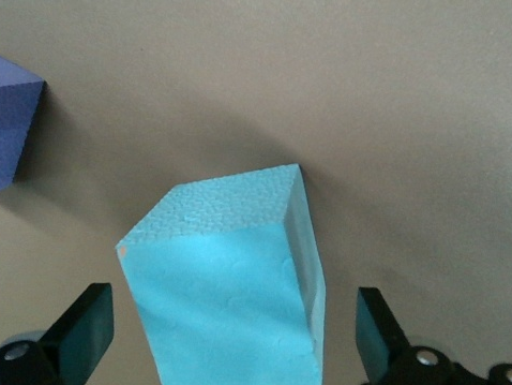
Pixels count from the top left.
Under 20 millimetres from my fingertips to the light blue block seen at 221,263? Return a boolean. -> False
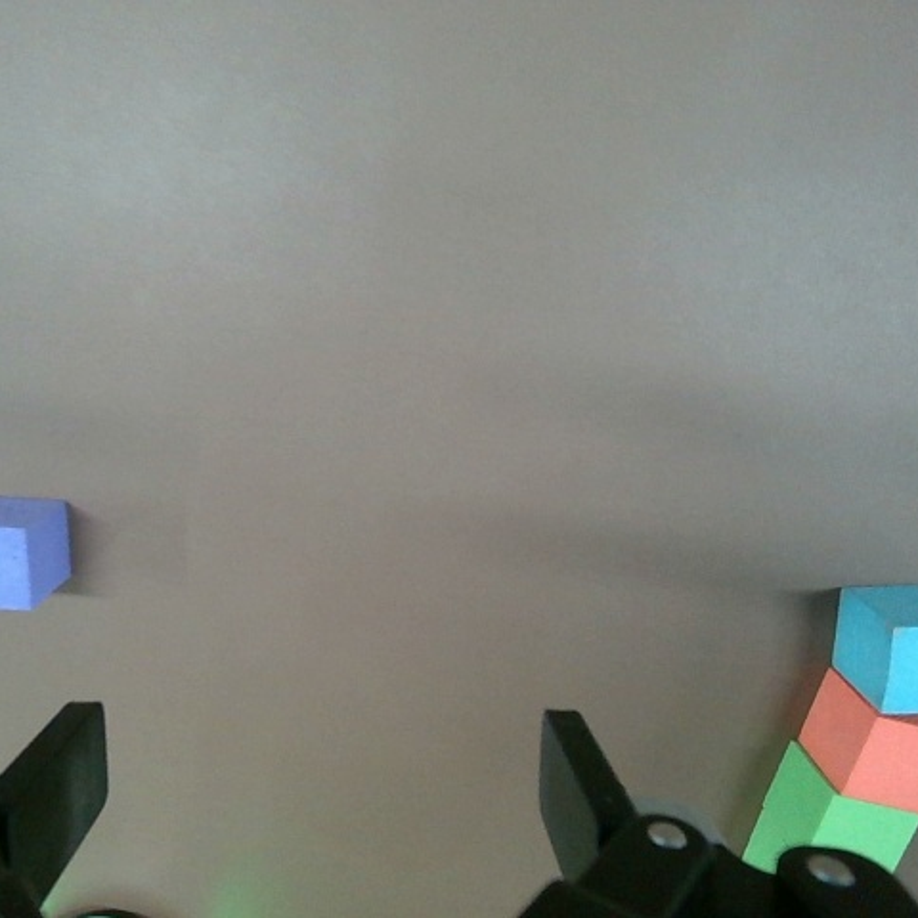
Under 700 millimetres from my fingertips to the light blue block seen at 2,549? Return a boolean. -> True
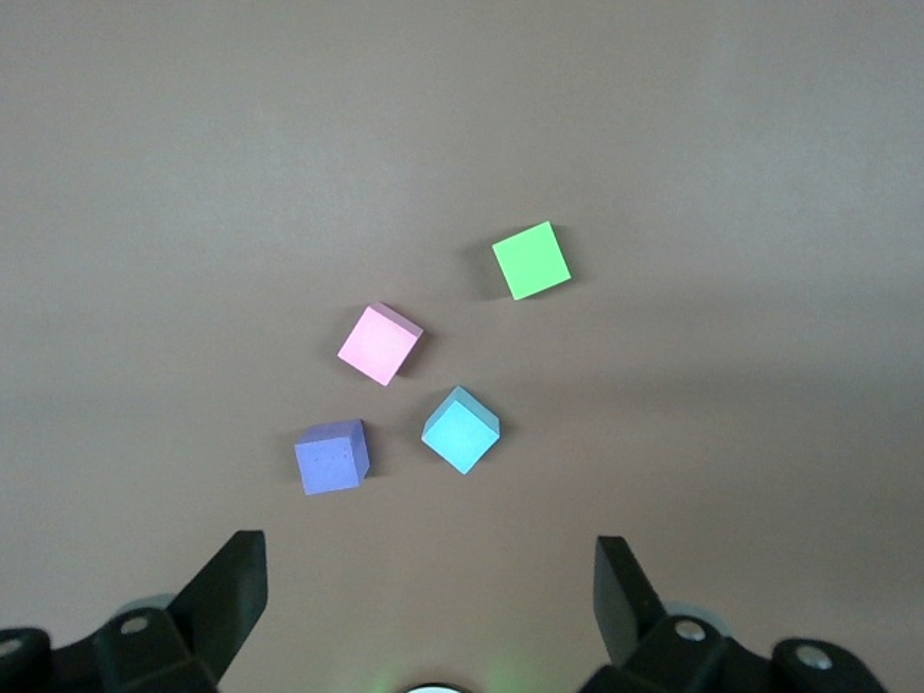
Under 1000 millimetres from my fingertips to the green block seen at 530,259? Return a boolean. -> True
